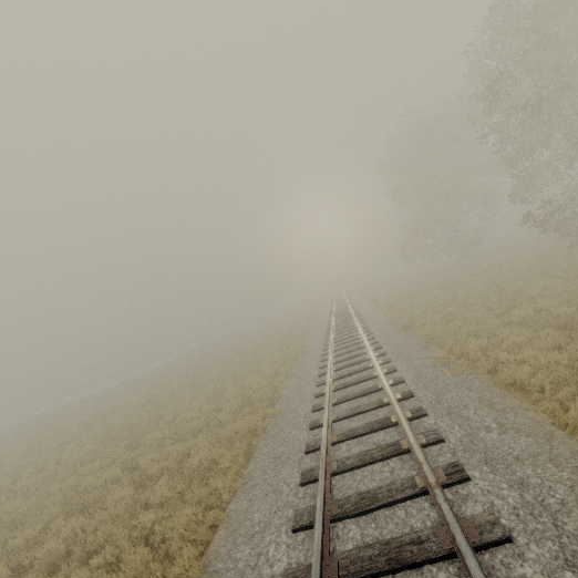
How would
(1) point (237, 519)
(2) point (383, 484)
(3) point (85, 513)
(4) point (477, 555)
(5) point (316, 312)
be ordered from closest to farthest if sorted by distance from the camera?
(4) point (477, 555) < (2) point (383, 484) < (1) point (237, 519) < (3) point (85, 513) < (5) point (316, 312)

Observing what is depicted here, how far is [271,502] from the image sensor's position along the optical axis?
617cm

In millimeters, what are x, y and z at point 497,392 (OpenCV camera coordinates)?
(4235, 2095, 7072)

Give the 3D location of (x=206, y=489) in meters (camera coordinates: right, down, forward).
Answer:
(-1.73, 4.24, 7.65)

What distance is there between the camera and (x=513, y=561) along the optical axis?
10.9 feet

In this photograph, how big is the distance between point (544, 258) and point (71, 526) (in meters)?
24.8

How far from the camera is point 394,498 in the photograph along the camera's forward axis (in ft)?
15.5

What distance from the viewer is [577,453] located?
181 inches

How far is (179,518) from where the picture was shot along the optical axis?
21.5ft

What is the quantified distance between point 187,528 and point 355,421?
12.4 feet

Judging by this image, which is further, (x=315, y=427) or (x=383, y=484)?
(x=315, y=427)

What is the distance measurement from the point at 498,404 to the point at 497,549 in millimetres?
3543

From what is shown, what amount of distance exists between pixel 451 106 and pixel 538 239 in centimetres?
1753

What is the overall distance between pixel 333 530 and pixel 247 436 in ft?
19.5

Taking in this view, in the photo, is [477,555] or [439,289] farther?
[439,289]

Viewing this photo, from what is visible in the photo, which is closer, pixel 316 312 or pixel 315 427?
pixel 315 427

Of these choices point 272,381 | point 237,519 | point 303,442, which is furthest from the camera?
point 272,381

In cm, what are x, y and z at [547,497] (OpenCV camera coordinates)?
(300, 242, 406)

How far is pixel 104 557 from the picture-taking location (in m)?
6.98

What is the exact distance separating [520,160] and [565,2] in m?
8.56

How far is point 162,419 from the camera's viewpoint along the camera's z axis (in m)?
16.4

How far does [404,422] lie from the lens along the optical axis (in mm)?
6308
